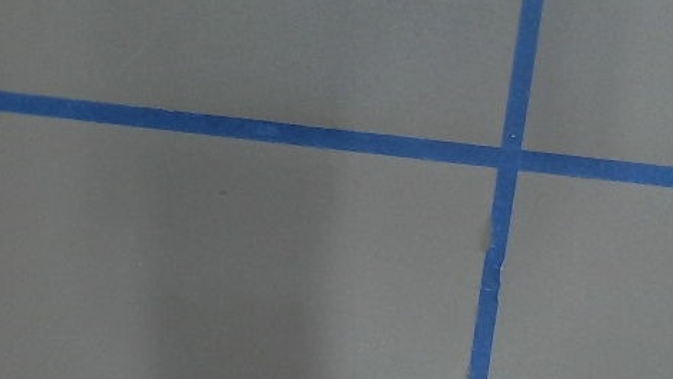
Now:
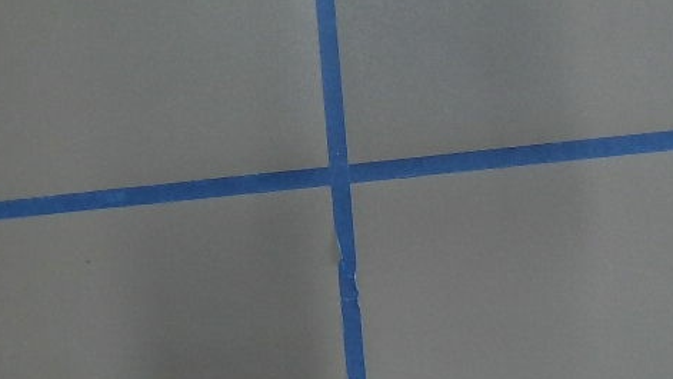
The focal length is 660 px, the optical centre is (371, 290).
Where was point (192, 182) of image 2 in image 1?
[351, 132]
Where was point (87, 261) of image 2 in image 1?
[223, 191]
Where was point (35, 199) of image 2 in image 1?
[177, 113]
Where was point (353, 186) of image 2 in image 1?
[520, 174]
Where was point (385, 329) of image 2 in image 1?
[518, 328]
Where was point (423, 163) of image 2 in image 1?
[599, 167]
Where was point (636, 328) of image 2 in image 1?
out of view
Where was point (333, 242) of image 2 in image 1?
[486, 228]
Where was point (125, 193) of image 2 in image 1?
[277, 128]
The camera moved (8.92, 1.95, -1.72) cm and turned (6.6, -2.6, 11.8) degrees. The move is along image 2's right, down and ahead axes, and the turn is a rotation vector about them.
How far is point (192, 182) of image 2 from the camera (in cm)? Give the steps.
Same point in image 1: (351, 132)
Lens distortion: small
Without the rotation = (351, 132) rotated by (-6.6, 2.6, -11.8) degrees = (357, 214)
Disparity in x = 357 - 192 = 165 px
Pixels from centre = 357 - 371 = -14 px
Depth = (focal length × move right - pixels from centre × move ahead) / disparity = (660 × 8.92 - (-14) × (-1.72)) / 165 = (5887.2 - 24.08) / 165 = 5863.12 / 165 = 35.5 cm
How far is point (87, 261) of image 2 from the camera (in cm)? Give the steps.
Same point in image 1: (223, 191)
Lens distortion: small
Without the rotation = (223, 191) rotated by (-6.6, 2.6, -11.8) degrees = (246, 296)
Disparity in x = 246 - 87 = 159 px
Pixels from centre = 246 - 371 = -125 px
Depth = (focal length × move right - pixels from centre × move ahead) / disparity = (660 × 8.92 - (-125) × (-1.72)) / 159 = (5887.2 - 215) / 159 = 5672.2 / 159 = 35.7 cm
